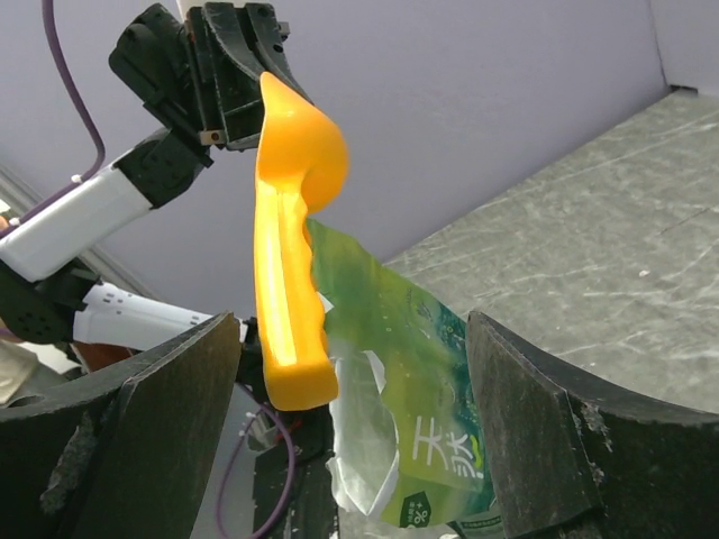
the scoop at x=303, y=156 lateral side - left
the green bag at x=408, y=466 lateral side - right
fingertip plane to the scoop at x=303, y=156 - 3.7 inches
